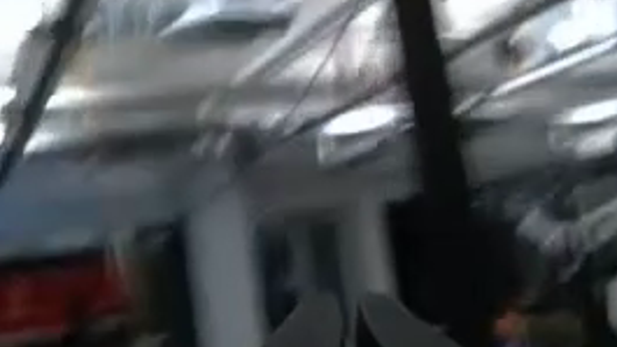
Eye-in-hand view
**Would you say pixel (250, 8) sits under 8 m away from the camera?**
yes

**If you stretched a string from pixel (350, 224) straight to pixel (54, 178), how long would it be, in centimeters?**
181.9 cm

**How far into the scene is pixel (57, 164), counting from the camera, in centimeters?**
437.3 cm

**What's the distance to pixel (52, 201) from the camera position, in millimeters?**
4330 mm

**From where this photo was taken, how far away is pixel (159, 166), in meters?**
4.547 m

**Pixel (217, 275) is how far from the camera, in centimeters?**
453.6 cm

